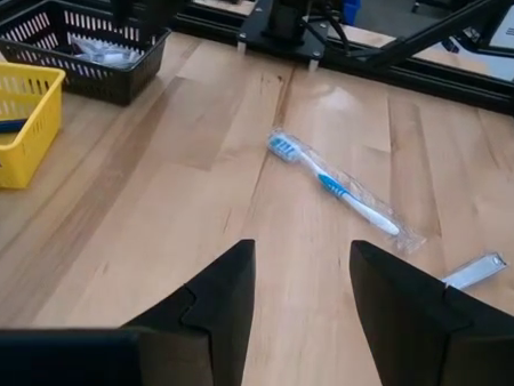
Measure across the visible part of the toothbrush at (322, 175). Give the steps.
Real size ≈ 16.0 cm
Edge pixels: (271, 137), (399, 233)
Apparent size = √((399 − 271)² + (233 − 137)²) = 160 px
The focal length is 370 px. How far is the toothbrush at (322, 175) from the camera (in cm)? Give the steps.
Distance from the camera = focal length × real size / apparent size = 370 × 16.0 / 160 = 37.0 cm
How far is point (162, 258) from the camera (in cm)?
28.5
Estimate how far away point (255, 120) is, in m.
0.427
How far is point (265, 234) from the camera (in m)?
0.317
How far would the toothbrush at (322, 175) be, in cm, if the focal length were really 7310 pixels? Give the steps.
Distance from the camera = focal length × real size / apparent size = 7310 × 16.0 / 160 = 731.0 cm
